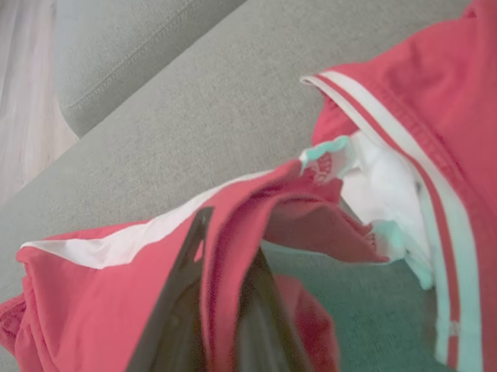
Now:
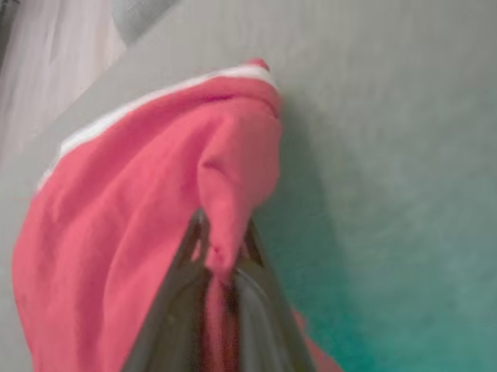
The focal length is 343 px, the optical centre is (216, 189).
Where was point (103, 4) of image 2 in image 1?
[51, 67]
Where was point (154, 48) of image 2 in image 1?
[91, 158]
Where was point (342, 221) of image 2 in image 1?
hidden
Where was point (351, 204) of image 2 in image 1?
hidden
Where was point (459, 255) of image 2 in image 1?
hidden
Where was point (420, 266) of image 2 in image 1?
hidden
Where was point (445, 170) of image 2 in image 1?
hidden
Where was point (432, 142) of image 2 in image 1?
hidden
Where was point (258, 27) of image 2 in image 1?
[159, 161]
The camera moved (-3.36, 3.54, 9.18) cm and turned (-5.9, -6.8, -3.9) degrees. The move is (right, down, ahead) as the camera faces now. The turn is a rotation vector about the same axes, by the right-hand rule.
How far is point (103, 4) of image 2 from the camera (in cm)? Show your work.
In image 1: (51, 67)
Lens distortion: small
Corrected for the turn = (51, 67) rotated by (5.9, 6.8, 3.9) degrees = (102, 23)
Shift in y = 23 − 4 = 19 px
Pixels from centre = 23 − 189 = -166 px
Depth = (focal length × move down − pixels from centre × move ahead) ÷ shift = (343 × 3.54 − (-166) × 9.18) ÷ 19 = (1214.22 − (-1523.88)) ÷ 19 = 2738.1 ÷ 19 = 144.1 cm
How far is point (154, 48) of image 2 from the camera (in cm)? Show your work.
In image 1: (91, 158)
Lens distortion: small
Corrected for the turn = (91, 158) rotated by (5.9, 6.8, 3.9) degrees = (137, 117)
Shift in y = 117 − 48 = 69 px
Pixels from centre = 117 − 189 = -72 px
Depth = (focal length × move down − pixels from centre × move ahead) ÷ shift = (343 × 3.54 − (-72) × 9.18) ÷ 69 = (1214.22 − (-660.96)) ÷ 69 = 1875.18 ÷ 69 = 27.2 cm
